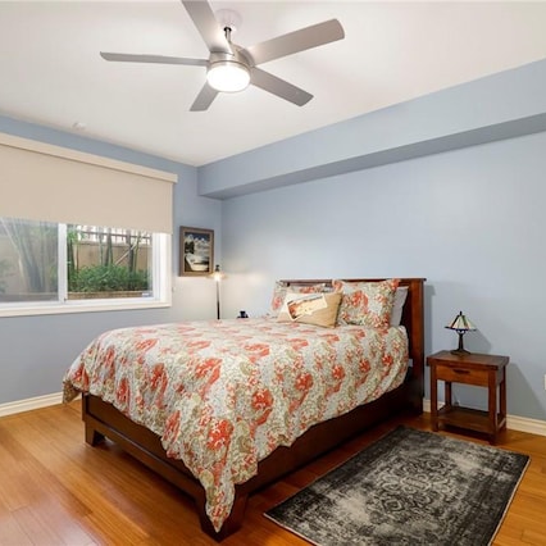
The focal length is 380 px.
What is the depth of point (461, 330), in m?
2.934
